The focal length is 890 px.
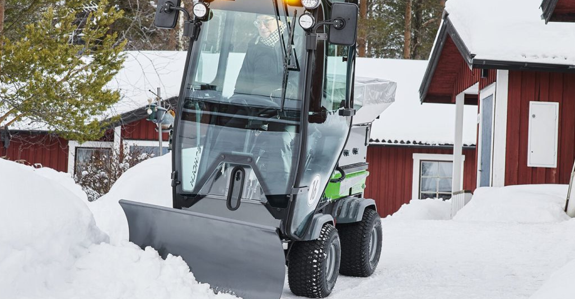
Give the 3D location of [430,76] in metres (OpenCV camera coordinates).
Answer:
(3.22, -1.64, 20.23)

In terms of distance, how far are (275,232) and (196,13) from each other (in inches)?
76.4

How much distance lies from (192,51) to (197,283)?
1.94 m

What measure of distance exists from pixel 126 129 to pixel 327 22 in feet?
59.9

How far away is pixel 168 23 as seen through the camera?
21.6 ft

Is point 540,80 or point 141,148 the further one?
point 141,148

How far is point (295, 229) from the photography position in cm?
673

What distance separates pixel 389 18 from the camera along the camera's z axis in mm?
33641

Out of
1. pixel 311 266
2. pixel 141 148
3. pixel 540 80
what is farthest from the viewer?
pixel 141 148

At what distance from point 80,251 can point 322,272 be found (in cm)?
187

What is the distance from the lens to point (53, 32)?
17120 millimetres

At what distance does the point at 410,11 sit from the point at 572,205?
1948 centimetres

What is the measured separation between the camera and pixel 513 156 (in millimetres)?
16238

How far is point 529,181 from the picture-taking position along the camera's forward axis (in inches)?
641

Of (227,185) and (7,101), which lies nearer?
(227,185)

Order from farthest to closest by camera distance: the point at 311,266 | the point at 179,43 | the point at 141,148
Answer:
the point at 179,43 > the point at 141,148 > the point at 311,266

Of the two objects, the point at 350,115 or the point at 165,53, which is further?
the point at 165,53

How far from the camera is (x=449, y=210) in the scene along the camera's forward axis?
19188mm

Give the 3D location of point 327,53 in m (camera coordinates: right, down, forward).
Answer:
(0.31, -0.75, 7.01)

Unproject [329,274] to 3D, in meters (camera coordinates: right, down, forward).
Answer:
(0.33, 1.00, 7.05)

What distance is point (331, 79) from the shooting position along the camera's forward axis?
7.15 metres

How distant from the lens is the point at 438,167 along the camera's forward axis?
24.3m

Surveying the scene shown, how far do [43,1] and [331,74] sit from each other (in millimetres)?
11427
